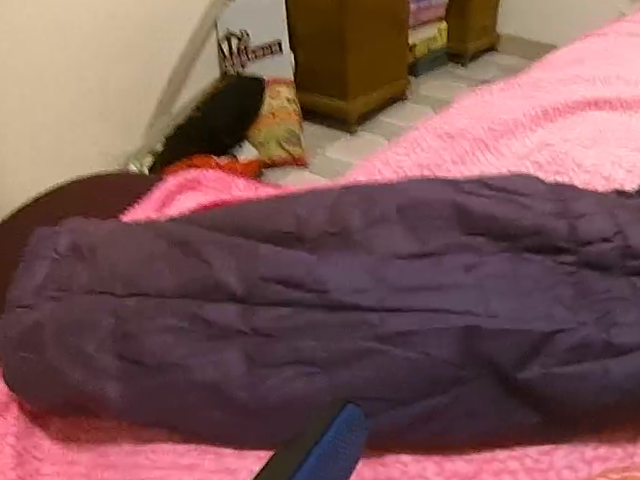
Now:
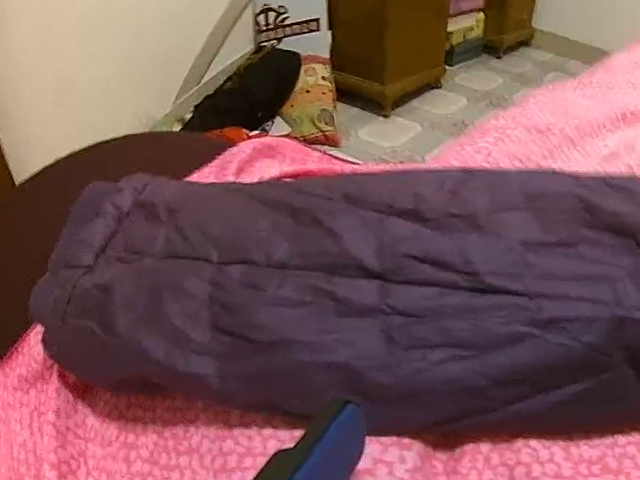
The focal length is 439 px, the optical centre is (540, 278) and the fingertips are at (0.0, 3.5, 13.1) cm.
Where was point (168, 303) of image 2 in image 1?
[86, 335]
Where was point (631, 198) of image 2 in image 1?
[512, 198]
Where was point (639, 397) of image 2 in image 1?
[510, 410]
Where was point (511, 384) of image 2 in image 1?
[367, 400]
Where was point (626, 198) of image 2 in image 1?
[506, 199]
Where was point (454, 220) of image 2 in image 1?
[331, 239]
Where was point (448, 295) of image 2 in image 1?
[300, 314]
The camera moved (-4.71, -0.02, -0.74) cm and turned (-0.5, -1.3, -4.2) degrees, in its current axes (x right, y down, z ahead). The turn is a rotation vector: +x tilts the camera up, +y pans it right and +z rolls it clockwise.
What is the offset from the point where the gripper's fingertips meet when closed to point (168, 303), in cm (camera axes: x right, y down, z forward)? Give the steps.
Same point in image 1: (86, 335)
Lens distortion: too large to triangulate
Depth by eye ~ 11.0 cm
Right of the camera ~ -12.7 cm
Down from the camera ~ 0.9 cm
Offset = (right, down, depth) - fingertips = (-12.7, 0.9, 11.0) - (0.0, 3.5, 13.1) = (-12.7, -2.6, -2.1) cm
Would the fingertips close on that exact spot? no
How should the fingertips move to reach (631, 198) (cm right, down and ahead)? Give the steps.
Same point in image 1: (512, 198)
Lens distortion: small
With the camera's turn undone = (512, 198) rotated by (0.5, 1.3, 4.2) degrees = (528, 193)
Disparity in x = 528 - 631 = -103 px
Pixels from centre = 528 - 540 = -12 px
Depth = (focal length * move right - pixels from centre * move ahead) / disparity = (439 * (-4.71) - (-12) * (-0.74)) / (-103) = (-2067.69 - 8.88) / (-103) = -2076.57 / (-103) = 20.2 cm
Right of the camera ~ 4.3 cm
Down from the camera ~ -3.8 cm
Offset = (right, down, depth) - fingertips = (4.3, -3.8, 20.2) - (0.0, 3.5, 13.1) = (4.3, -7.3, 7.1) cm
Would the fingertips close on that exact spot? no
